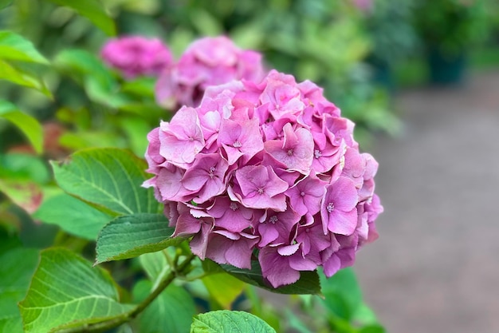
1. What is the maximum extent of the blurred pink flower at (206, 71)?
~120 millimeters
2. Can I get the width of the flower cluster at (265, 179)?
~164 millimeters
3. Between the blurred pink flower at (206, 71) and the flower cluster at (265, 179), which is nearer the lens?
The flower cluster
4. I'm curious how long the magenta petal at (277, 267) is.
~31 millimeters
